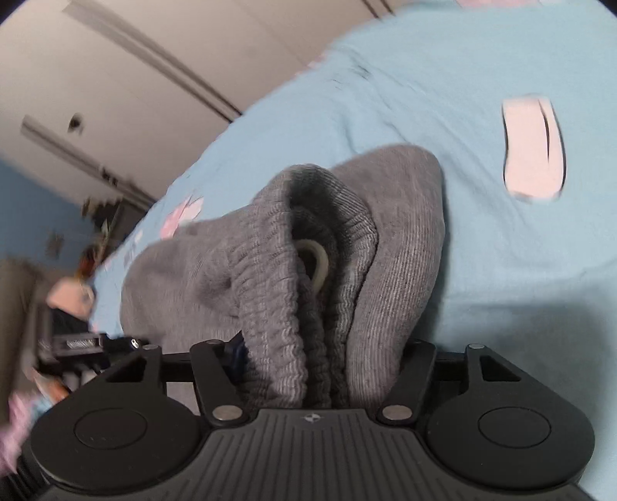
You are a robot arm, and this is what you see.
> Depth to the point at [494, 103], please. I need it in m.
0.148 m
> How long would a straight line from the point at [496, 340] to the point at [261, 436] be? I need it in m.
0.110 m
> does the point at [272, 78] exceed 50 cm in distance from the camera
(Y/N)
Y
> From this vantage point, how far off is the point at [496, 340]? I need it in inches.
4.3 in
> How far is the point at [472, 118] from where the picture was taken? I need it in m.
0.155 m
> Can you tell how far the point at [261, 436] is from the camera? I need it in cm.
5.1 cm
